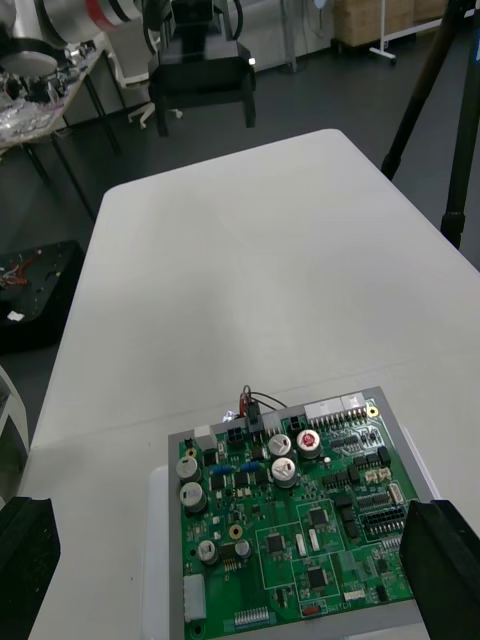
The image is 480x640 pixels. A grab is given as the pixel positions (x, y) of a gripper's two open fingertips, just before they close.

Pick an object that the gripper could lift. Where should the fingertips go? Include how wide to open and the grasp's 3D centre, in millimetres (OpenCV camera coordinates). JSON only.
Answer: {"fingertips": [[280, 430], [288, 501]], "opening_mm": 57, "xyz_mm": [39, 111, 306]}

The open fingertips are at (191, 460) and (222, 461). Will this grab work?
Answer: No

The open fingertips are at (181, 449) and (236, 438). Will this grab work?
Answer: Yes

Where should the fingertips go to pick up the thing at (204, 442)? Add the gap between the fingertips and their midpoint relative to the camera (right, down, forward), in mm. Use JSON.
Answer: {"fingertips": [[192, 475], [222, 412]], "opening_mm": 60, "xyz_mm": [-22, 102, 330]}

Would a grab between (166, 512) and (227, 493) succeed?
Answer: Yes

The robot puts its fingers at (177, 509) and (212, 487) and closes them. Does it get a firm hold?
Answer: Yes

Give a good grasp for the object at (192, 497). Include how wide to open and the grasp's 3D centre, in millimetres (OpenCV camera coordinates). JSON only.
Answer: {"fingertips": [[165, 512], [227, 487]], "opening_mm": 51, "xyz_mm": [-29, 138, 301]}

